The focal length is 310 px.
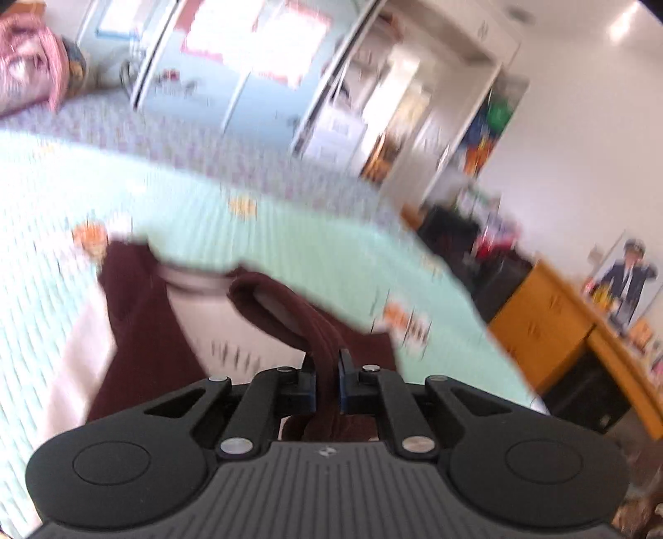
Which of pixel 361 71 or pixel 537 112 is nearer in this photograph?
pixel 537 112

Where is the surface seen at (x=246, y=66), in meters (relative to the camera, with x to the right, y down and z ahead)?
(-0.550, -1.472, 1.696)

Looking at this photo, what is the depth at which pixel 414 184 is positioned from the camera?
2.609 metres

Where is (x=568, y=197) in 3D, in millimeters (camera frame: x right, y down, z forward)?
(1502, -516, 1418)

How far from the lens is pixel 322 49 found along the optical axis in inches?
68.47

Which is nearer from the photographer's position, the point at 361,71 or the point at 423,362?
the point at 423,362

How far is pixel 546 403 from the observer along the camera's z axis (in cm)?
108.9

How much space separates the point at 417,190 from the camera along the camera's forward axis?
2.560 meters

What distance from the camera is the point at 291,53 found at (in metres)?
1.709

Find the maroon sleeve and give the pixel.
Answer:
(286, 315)

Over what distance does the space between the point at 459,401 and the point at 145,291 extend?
0.322m

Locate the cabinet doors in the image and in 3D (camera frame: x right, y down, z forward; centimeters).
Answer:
(257, 46), at (-47.0, -160.3, 161.7)

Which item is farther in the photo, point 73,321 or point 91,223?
point 91,223

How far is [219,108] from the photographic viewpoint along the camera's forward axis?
183.4cm

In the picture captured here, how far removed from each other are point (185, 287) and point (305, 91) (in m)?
2.068

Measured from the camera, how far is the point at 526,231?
1681mm

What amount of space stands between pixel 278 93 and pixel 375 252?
1724 mm

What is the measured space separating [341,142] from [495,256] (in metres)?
1.396

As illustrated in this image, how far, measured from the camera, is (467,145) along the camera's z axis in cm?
228.2
